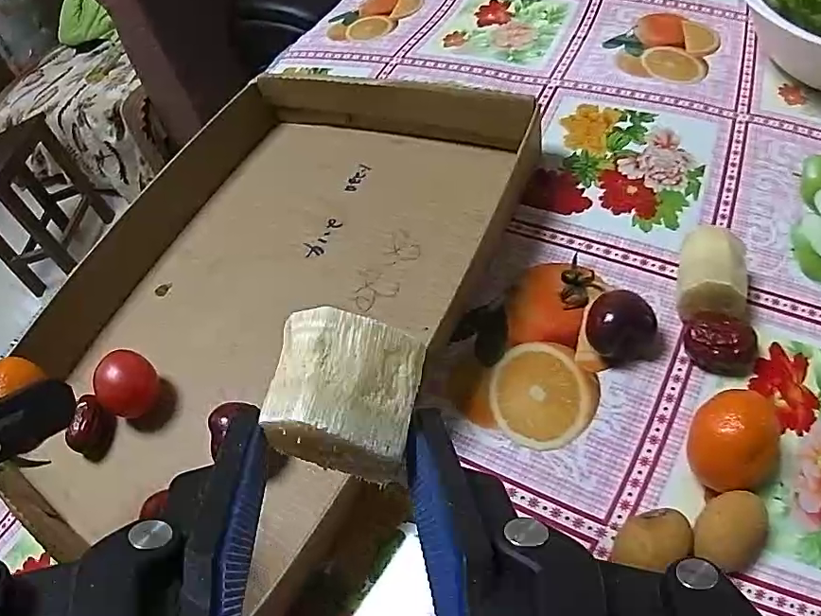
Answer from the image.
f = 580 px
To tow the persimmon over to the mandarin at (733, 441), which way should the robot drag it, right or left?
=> right
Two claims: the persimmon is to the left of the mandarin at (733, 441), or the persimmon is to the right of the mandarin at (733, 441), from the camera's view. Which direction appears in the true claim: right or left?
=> left
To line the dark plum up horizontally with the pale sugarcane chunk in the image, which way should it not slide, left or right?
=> right
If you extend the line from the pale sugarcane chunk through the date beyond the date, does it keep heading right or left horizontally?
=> right
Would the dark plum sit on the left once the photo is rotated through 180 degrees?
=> yes
